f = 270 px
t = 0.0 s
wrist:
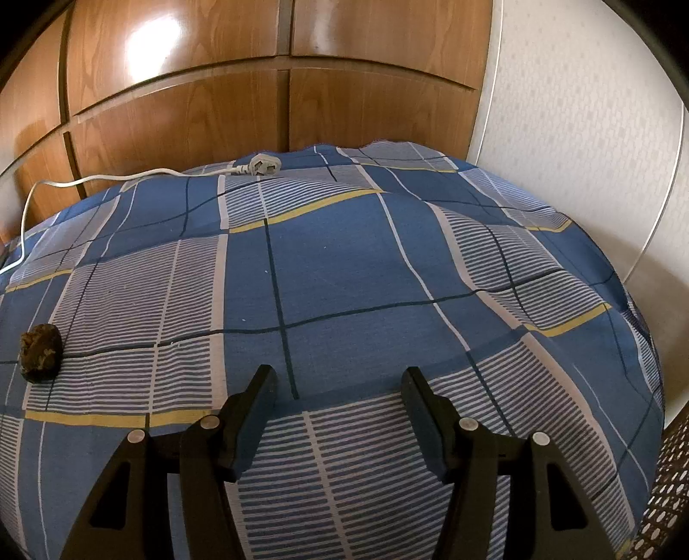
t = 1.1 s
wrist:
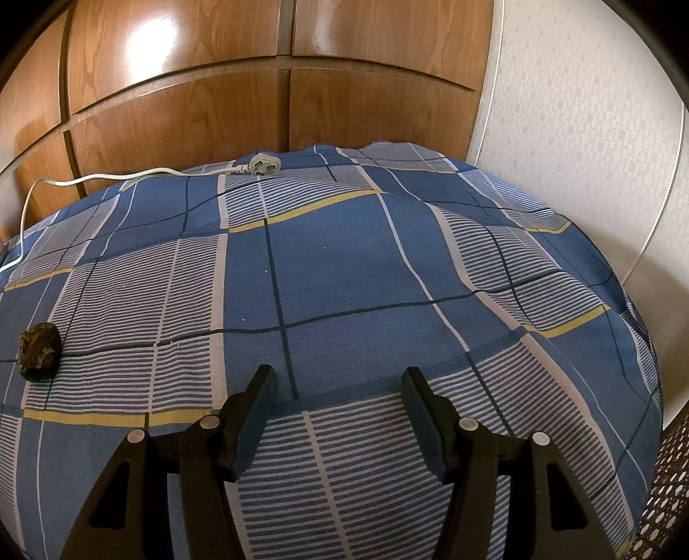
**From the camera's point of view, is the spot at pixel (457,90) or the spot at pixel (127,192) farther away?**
The spot at pixel (457,90).

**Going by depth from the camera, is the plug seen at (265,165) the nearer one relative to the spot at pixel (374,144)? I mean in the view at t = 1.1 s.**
Yes.

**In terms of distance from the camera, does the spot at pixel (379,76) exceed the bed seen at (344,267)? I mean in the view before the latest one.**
Yes.

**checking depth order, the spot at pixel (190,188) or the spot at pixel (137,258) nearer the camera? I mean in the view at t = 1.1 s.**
The spot at pixel (137,258).

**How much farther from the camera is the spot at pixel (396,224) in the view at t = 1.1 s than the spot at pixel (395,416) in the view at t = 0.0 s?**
3.5 inches.

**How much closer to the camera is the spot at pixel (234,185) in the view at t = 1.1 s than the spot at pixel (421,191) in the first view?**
2.7 inches.

